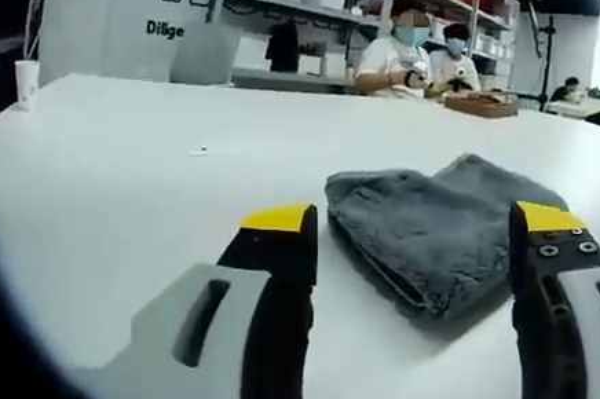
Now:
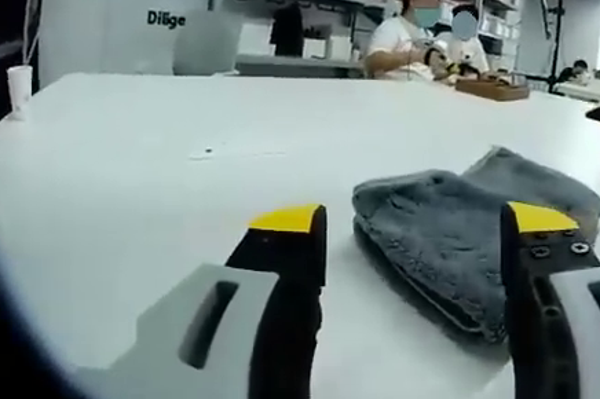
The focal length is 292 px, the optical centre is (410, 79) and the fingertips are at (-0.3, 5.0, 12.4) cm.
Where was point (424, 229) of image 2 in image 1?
[389, 219]
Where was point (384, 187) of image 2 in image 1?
[353, 179]
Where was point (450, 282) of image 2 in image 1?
[414, 271]
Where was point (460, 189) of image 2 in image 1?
[423, 186]
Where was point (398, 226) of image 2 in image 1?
[364, 213]
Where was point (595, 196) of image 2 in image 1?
[559, 199]
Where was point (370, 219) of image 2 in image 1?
[338, 205]
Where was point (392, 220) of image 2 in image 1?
[359, 208]
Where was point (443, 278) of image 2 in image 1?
[408, 267]
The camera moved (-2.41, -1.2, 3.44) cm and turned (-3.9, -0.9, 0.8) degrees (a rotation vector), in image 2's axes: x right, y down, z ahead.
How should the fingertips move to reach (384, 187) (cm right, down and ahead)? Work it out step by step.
Same point in image 1: (353, 179)
Lens distortion: small
Corrected for the turn = (353, 179) rotated by (3.9, 0.9, -0.8) degrees = (360, 158)
Parallax in y = 158 − 187 = -29 px
Pixels from centre = 158 − 79 = 79 px
Depth = (focal length × move down − pixels from centre × move ahead) / parallax = (292 × (-1.2) − 79 × 3.44) / (-29) = (-350.4 − 271.76) / (-29) = -622.16 / (-29) = 21.5 cm
Right of the camera ≈ -2.0 cm
Down from the camera ≈ 8.3 cm
From the fingertips = (right, down, depth) − fingertips = (-2.0, 8.3, 21.5) − (-0.3, 5.0, 12.4) = (-1.7, 3.3, 9.1) cm
Between the fingers? no
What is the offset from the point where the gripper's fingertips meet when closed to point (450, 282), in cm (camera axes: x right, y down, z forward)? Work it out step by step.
Same point in image 1: (414, 271)
Lens distortion: too large to triangulate
Depth ≈ 13.9 cm
Right of the camera ≈ 2.3 cm
Down from the camera ≈ 11.8 cm
From the fingertips = (right, down, depth) − fingertips = (2.3, 11.8, 13.9) − (-0.3, 5.0, 12.4) = (2.6, 6.8, 1.5) cm
Between the fingers? no
